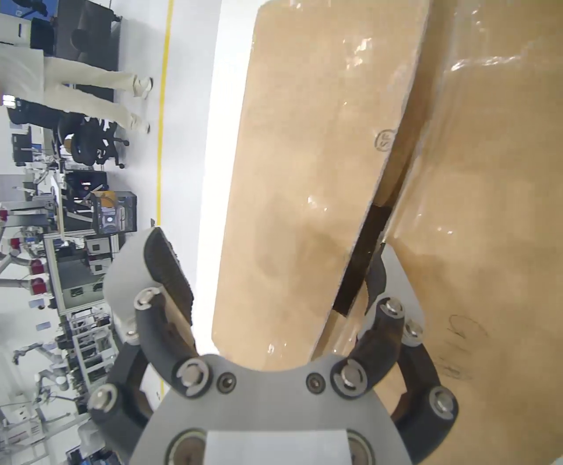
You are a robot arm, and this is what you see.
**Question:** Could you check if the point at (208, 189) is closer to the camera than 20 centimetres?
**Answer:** nope

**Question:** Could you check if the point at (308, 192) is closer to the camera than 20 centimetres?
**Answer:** yep

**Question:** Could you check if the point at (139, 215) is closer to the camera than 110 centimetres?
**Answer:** nope

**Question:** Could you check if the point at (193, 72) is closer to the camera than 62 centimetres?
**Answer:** nope

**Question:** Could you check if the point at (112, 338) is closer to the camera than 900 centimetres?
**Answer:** yep

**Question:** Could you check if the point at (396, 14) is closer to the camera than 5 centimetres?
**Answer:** nope

